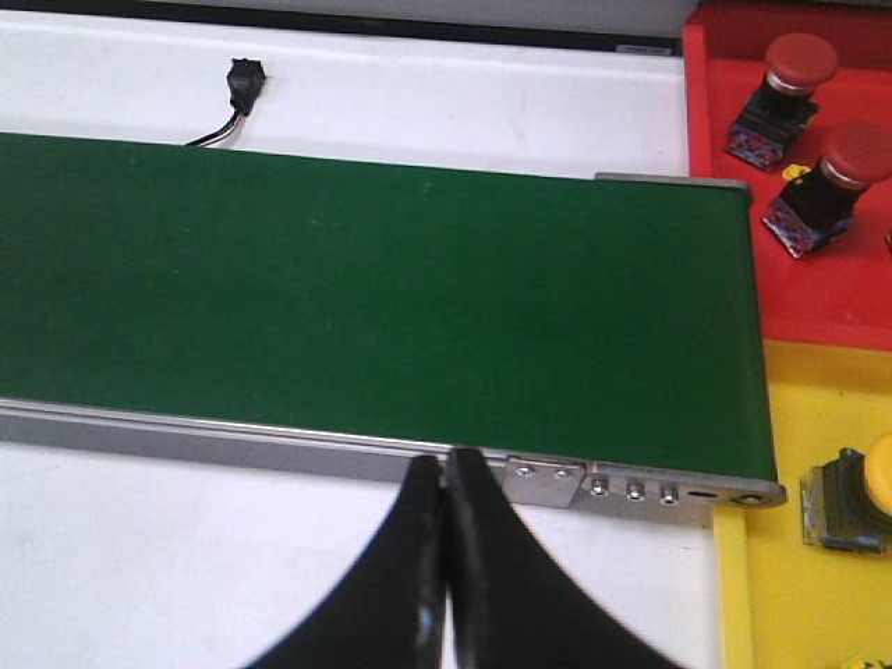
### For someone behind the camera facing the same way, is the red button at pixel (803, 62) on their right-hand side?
yes

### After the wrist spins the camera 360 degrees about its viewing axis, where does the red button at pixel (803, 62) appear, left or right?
right

